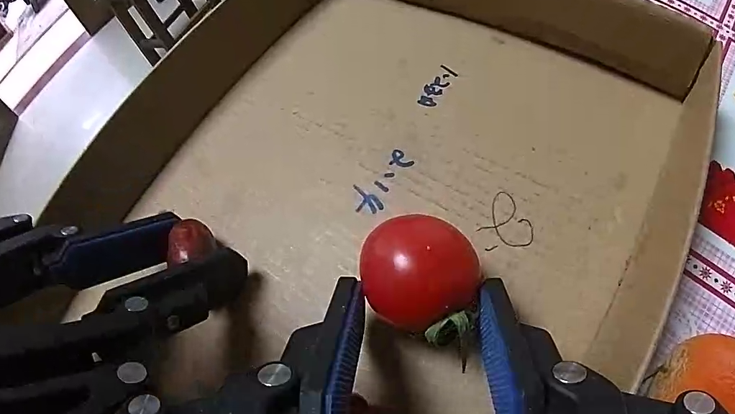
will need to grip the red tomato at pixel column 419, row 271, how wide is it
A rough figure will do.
~3 cm
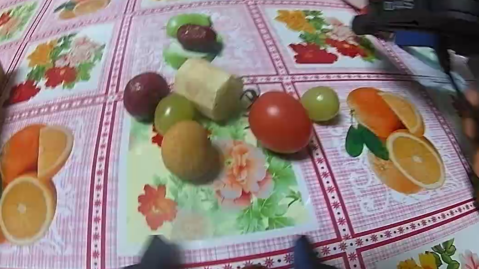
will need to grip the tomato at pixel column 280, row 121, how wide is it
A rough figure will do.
~3 cm
